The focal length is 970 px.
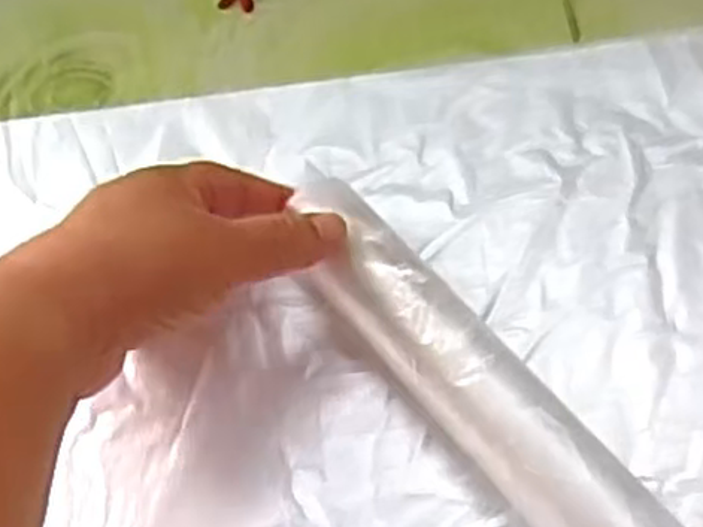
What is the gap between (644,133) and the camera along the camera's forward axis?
1.499ft

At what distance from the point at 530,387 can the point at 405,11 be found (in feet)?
0.815

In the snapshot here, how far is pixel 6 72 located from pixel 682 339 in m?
0.382

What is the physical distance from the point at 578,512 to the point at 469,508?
0.059 m

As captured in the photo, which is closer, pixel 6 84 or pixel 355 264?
pixel 355 264

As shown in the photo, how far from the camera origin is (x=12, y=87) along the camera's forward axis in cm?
54.2

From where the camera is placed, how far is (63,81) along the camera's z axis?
21.22 inches

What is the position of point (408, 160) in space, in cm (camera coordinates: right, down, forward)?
(2.9, -5.0, 47.4)

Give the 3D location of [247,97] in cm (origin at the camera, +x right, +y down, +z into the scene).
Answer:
(-5.2, -8.5, 50.7)

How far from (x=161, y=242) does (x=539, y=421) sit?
0.488 ft

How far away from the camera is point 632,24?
494 millimetres

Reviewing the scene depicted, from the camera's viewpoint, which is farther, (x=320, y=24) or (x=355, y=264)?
(x=320, y=24)

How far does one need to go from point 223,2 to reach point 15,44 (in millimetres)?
115

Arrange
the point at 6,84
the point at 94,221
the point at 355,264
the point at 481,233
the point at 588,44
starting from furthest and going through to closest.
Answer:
1. the point at 6,84
2. the point at 588,44
3. the point at 481,233
4. the point at 355,264
5. the point at 94,221

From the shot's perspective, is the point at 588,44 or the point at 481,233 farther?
the point at 588,44

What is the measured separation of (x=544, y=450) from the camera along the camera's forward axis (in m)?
0.344

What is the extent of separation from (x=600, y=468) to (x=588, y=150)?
0.581 feet

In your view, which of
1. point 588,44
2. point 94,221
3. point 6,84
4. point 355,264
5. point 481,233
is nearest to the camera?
point 94,221

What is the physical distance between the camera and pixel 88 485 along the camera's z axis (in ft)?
1.345

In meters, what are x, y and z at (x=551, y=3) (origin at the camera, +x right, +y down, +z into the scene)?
(0.108, -0.139, 0.510)

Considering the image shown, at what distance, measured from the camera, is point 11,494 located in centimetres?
30.1

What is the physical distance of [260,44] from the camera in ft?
1.747

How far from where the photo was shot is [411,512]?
38.3 centimetres
